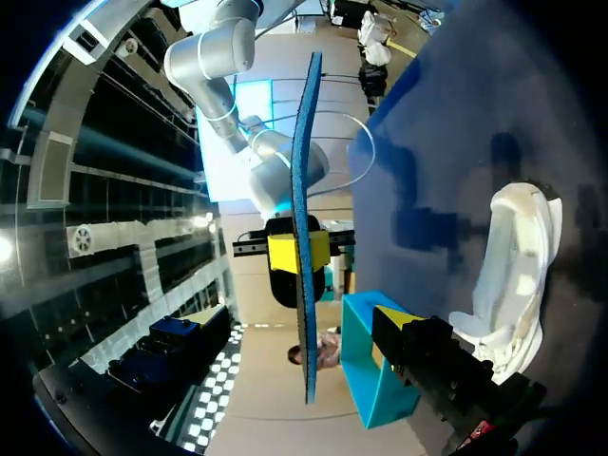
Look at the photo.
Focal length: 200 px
Query: please estimate depth for the surface at [408, 178]
I need it in m. No need to be exact. Number only.
Result: 0.5
Query: Less than 0.2m from the camera: is that where the surface at [438, 145] is? Return a boolean.
Result: false
Query: distance from camera to the surface at [199, 161], in m? No need to be exact. Number only.
Result: 6.5
Query: Is the surface at [289, 405] nearer to the camera than the surface at [429, 137], or the other way round?
Result: surface at [429, 137]
Query: Could you tell me how far apart the surface at [438, 145] and the surface at [199, 161] really are, in m? No need to be exact. Number only.
Result: 7.9
